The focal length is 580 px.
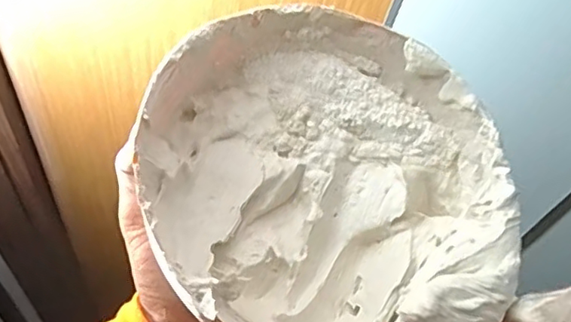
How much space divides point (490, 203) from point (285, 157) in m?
0.096

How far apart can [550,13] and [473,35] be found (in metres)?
0.074

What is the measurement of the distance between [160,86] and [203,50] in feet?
0.115

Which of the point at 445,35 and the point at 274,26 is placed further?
the point at 445,35

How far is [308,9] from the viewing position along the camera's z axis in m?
0.299

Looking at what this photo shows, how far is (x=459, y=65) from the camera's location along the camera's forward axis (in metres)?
0.705

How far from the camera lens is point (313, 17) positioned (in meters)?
0.303

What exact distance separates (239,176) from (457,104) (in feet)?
0.374

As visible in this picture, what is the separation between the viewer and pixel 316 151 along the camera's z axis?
0.298 meters

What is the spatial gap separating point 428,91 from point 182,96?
127mm

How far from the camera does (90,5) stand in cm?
74.9

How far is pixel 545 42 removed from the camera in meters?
0.668

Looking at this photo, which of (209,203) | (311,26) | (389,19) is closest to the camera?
(209,203)

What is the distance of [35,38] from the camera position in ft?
2.505

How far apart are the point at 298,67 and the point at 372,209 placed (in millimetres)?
83

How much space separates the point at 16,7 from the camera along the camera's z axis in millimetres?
728

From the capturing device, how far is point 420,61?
304 mm

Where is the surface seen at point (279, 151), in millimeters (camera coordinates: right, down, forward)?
(-4, -5, 295)

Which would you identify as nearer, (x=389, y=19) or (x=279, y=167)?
(x=279, y=167)

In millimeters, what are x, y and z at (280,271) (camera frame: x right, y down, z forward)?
(-3, 52, 274)

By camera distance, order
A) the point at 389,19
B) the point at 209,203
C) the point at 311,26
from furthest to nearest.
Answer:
1. the point at 389,19
2. the point at 311,26
3. the point at 209,203

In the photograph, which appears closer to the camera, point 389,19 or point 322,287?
point 322,287

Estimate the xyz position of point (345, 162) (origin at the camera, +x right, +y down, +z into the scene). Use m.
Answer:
(0.029, 0.001, 0.302)
